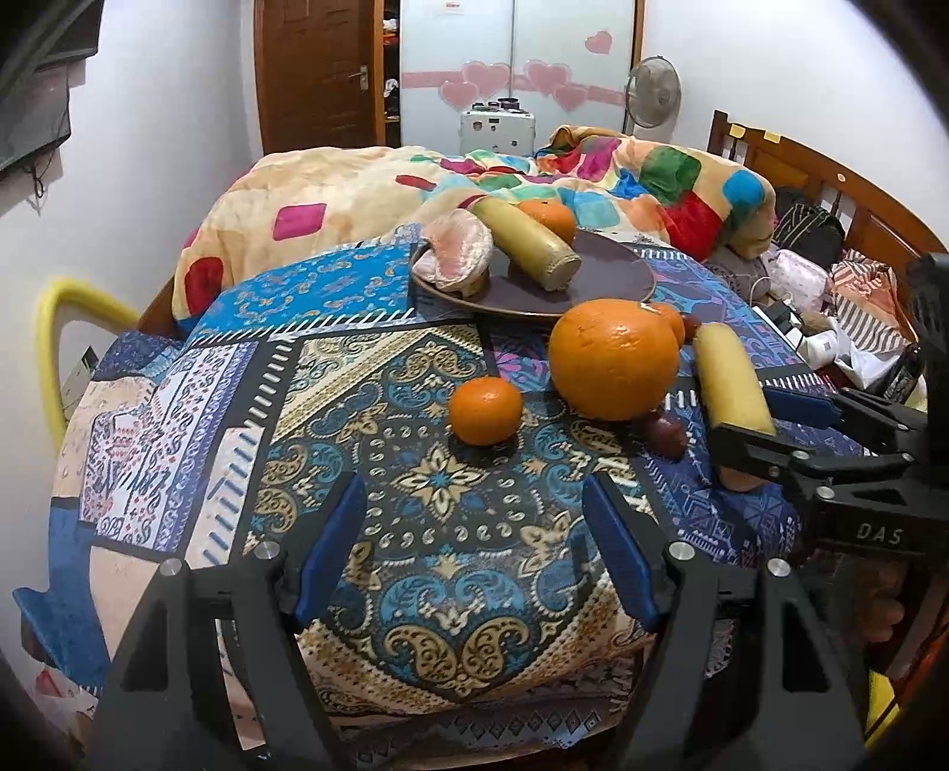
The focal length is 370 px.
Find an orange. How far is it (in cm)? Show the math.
Pixel: (486, 408)
Endpoints: (448, 411), (521, 411)
Apparent size = 521 - 448 = 73 px
Actual size ≈ 3.1 cm
Distance = focal length × actual size / apparent size = 370 × 3.1 / 73 = 15.7 cm
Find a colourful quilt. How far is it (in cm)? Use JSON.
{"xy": [301, 204], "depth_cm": 52.4}
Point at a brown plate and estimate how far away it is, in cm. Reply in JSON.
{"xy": [611, 271], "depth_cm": 28.4}
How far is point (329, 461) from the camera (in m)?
0.16
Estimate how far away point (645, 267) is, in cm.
27.0
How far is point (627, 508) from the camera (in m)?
0.09
